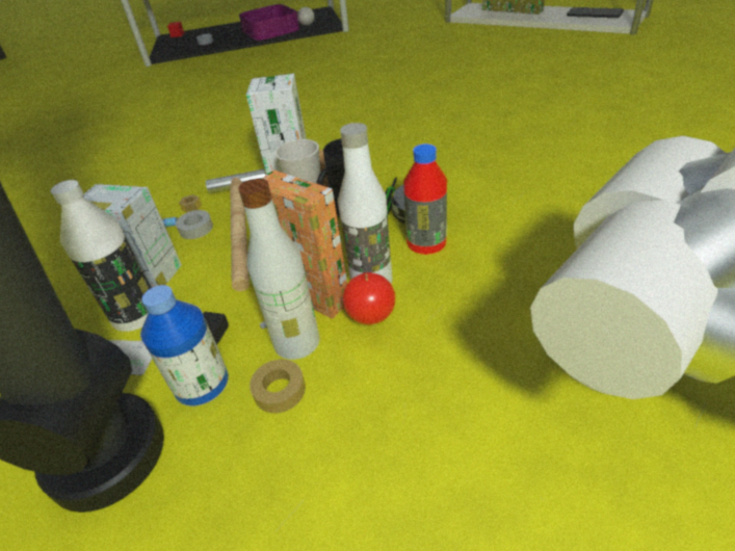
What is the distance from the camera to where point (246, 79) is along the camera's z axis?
1.386m

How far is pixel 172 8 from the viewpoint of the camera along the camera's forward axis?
215.4cm

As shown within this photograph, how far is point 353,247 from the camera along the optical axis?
2.108 ft

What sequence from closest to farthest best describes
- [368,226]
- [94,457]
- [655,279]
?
[655,279], [94,457], [368,226]

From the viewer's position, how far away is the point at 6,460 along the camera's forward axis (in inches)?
17.67

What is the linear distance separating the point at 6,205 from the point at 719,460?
63.5cm

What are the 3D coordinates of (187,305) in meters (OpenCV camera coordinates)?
(-0.195, 0.032, 0.537)

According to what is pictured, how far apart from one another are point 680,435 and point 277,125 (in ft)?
2.252

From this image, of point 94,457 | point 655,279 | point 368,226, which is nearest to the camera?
point 655,279

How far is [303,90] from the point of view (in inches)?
50.40

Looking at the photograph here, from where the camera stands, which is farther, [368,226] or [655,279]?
[368,226]

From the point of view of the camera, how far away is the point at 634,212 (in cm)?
38.1

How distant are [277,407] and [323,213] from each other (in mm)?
223

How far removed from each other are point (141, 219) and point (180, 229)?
0.463 feet

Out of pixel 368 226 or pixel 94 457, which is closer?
pixel 94 457

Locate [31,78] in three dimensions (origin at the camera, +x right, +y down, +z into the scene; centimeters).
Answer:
(-109.9, -64.4, 159.7)

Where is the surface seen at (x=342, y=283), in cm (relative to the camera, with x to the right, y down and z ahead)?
(-3.3, 1.0, 65.2)

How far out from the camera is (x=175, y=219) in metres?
0.857

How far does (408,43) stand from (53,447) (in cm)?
140.5

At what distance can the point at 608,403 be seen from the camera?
536 mm

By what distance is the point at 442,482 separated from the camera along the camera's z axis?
1.600 ft

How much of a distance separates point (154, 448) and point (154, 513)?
62 mm
